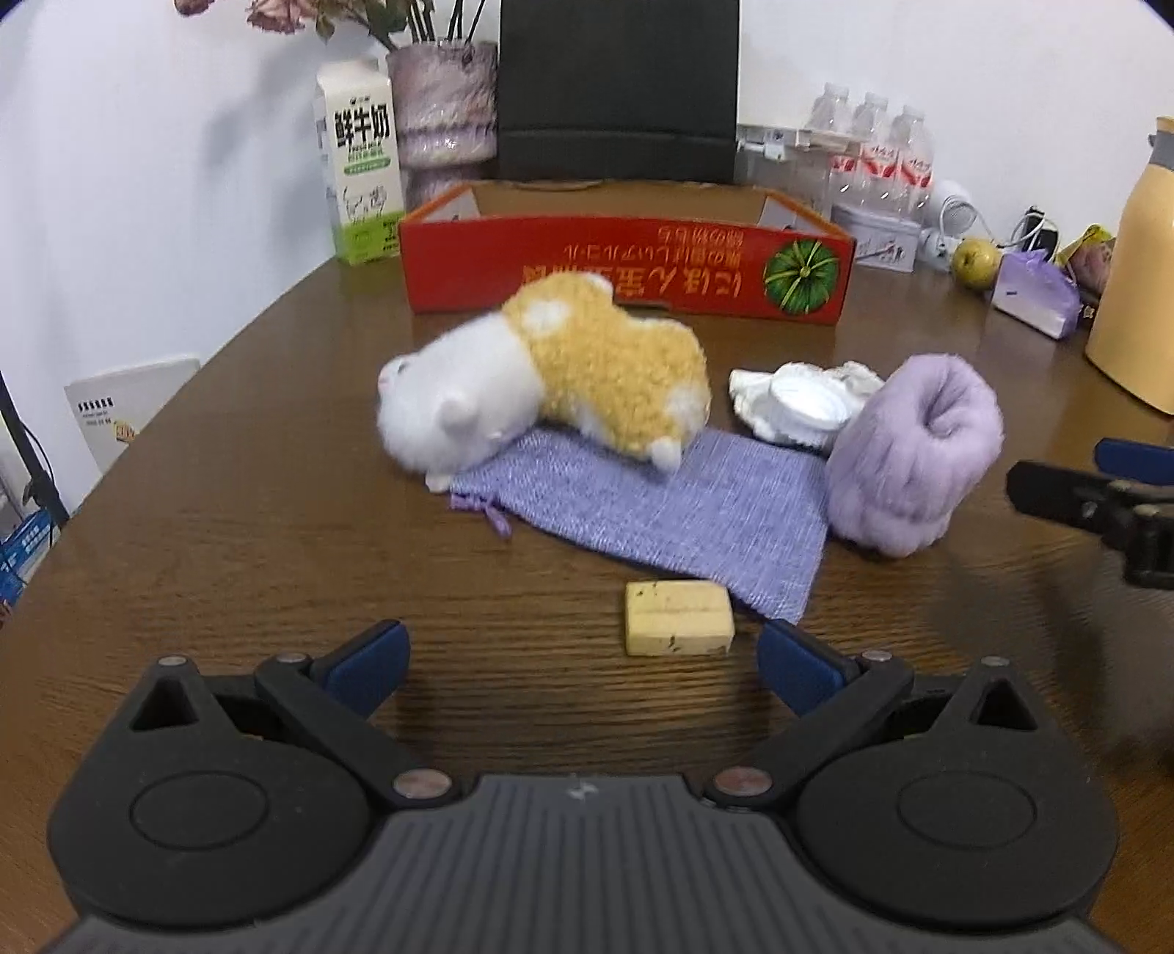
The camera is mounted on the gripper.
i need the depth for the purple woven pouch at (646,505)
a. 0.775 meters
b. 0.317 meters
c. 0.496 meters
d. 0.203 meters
d.
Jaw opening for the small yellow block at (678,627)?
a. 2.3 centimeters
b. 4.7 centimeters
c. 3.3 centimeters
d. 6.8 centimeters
c.
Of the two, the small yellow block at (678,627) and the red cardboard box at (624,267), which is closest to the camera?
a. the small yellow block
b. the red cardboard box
a.
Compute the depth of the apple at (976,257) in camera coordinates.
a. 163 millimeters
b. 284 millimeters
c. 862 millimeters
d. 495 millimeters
d.
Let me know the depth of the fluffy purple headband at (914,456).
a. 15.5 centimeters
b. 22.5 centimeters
a.
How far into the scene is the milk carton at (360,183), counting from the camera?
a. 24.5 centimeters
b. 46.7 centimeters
b.
